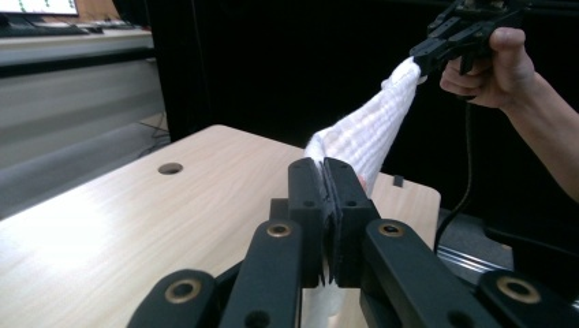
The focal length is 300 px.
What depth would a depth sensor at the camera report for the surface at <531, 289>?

Somewhere near 54 mm.

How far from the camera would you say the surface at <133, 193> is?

I'd estimate 537 mm.

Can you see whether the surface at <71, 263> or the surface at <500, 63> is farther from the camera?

The surface at <71, 263>, it's more distant.

